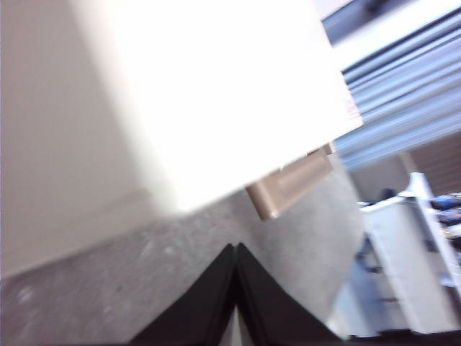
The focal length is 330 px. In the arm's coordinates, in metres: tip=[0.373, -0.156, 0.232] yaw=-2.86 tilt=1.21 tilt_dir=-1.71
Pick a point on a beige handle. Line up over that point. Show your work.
Beige handle: pixel (288, 184)
Where the gripper would land: (24, 336)
Gap right in the image ≈ 0.064 m
Gap up in the image ≈ 0.072 m
Image right, in the arm's axes = (cos(yaw), sin(yaw)) = (cos(-2.86), sin(-2.86)) = (-0.961, -0.278)
Image up, in the arm's axes = (-sin(yaw), cos(yaw)) = (0.278, -0.961)
Move = gap right × image right + gap up × image up = 0.064 × (-0.961, -0.278) + 0.072 × (0.278, -0.961) = (-0.041, -0.087) m
Target = tip + move = (0.373, -0.156) + (-0.041, -0.087) = (0.332, -0.243) m
Distance to move = √((-0.041)² + (-0.087)²) = 0.096 m
Lined up already (within 0.02 m)? 0.096 ≥ 0.02, so no
